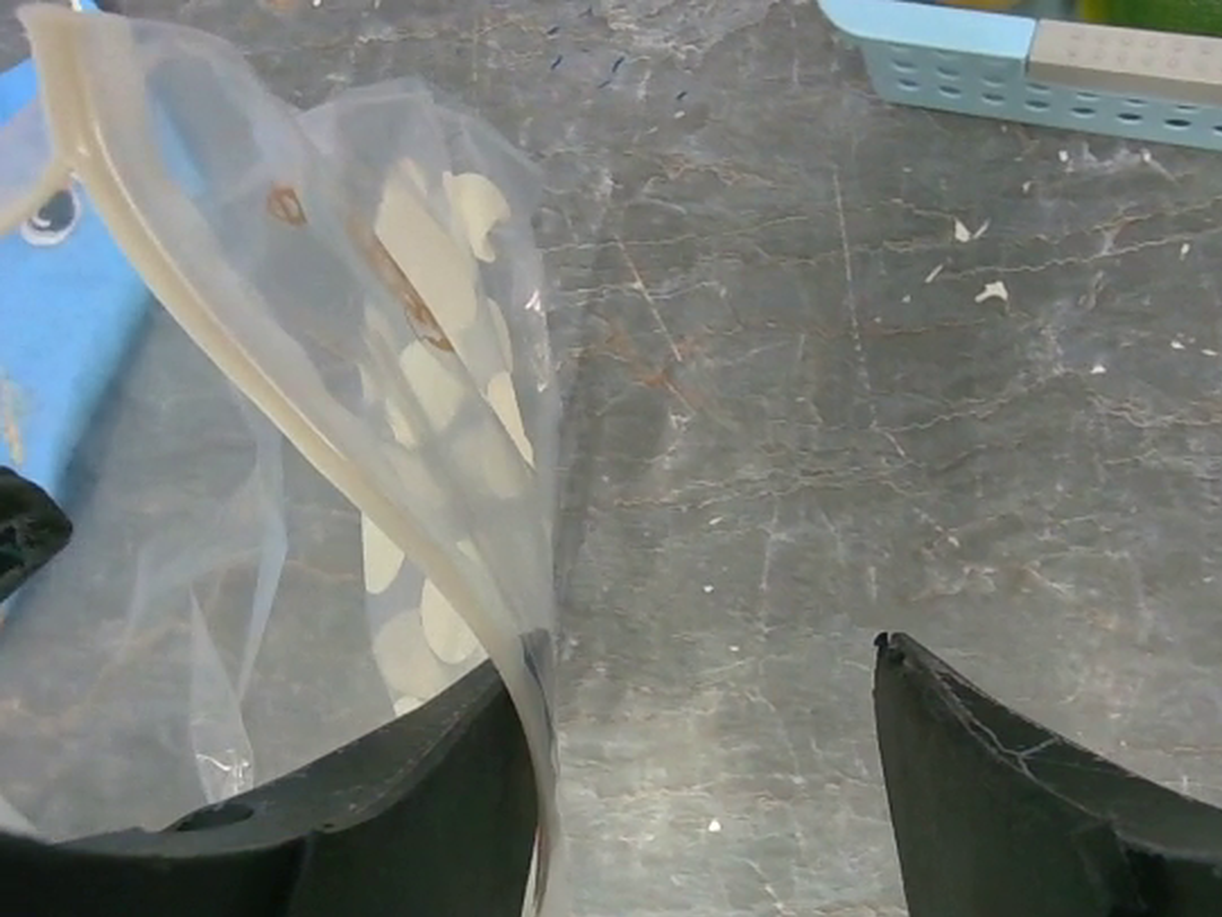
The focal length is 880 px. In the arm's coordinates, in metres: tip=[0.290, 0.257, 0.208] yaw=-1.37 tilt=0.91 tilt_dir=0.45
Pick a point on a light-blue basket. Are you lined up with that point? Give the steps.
Light-blue basket: pixel (931, 44)
Where the gripper would land if it went straight down: (867, 581)
Gap right in the picture ≈ 0.028 m
Gap up in the picture ≈ 0.154 m
Picture right, in the arm's axes = (cos(yaw), sin(yaw)) = (cos(-1.37), sin(-1.37)) = (0.199, -0.980)
Picture up, in the arm's axes = (-sin(yaw), cos(yaw)) = (0.980, 0.199)
Move = gap right * picture right + gap up * picture up = 0.028 * (0.199, -0.980) + 0.154 * (0.980, 0.199) = (0.156, 0.003) m
New position = tip + move = (0.290, 0.257) + (0.156, 0.003) = (0.446, 0.260) m
Distance to move = sqrt(0.156^2 + 0.003^2) = 0.156 m
Lined up (within 0.02 m)? 0.156 >= 0.02, so no
